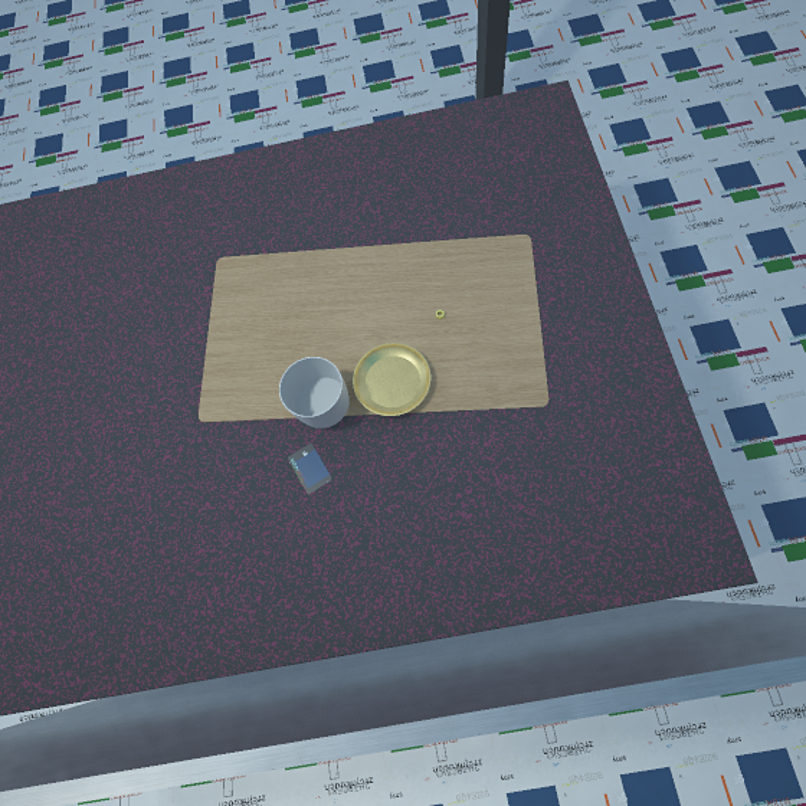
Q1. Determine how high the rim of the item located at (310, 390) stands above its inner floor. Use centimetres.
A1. 8.7cm

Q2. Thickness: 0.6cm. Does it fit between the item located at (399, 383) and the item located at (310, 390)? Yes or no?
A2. yes

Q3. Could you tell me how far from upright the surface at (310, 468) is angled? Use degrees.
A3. 90 deg

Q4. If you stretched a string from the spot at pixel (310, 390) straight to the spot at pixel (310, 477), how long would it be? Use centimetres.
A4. 17.3cm

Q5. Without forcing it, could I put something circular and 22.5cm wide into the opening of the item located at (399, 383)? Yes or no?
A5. no

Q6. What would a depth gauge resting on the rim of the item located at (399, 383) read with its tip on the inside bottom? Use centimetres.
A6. 1.6cm

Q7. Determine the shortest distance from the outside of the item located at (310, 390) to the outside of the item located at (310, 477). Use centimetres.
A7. 3.1cm

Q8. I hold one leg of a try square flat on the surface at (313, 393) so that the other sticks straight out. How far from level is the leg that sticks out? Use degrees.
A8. 90 deg

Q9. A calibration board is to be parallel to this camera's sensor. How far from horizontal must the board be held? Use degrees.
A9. 20 deg

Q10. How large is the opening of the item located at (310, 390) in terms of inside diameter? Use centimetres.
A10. 11.4cm

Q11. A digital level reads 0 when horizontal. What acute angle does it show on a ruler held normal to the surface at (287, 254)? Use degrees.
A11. 87 deg

